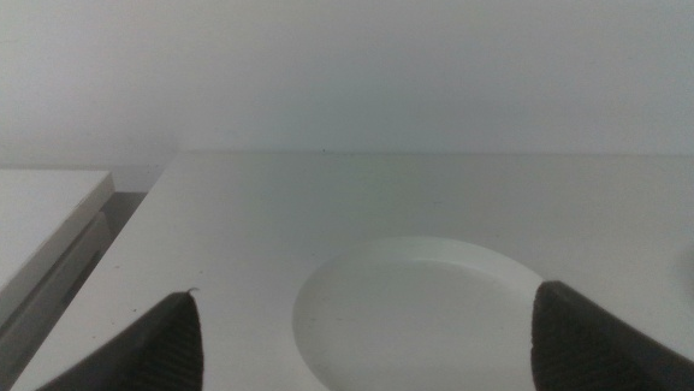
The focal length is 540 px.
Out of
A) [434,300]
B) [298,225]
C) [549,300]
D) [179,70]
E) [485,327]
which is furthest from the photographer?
[179,70]

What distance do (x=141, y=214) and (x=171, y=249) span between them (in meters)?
0.07

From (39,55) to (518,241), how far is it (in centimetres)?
53.9

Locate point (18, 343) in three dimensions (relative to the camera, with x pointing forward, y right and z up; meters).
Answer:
(0.428, -0.255, -0.115)

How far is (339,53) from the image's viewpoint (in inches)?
23.39

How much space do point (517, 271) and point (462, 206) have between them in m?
0.13

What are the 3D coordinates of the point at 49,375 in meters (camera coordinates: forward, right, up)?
(0.337, -0.181, -0.110)

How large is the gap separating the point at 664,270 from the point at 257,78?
1.437 feet

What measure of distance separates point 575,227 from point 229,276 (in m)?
0.31

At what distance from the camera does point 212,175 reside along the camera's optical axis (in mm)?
596

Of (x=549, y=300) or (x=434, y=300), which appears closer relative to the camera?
(x=549, y=300)

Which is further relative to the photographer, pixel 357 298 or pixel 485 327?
pixel 357 298

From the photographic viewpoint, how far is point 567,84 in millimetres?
606

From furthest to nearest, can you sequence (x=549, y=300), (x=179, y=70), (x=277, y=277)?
(x=179, y=70), (x=277, y=277), (x=549, y=300)

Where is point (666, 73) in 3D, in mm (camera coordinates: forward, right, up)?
(597, 353, 134)

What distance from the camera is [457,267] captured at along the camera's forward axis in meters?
0.43

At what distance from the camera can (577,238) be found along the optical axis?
0.48 metres

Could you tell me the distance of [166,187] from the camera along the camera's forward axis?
568mm

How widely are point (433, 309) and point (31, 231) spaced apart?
353 millimetres

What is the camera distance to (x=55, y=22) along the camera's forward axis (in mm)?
584

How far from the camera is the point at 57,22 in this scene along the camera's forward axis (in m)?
0.58

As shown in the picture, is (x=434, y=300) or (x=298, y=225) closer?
(x=434, y=300)

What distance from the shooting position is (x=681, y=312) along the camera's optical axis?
1.268ft
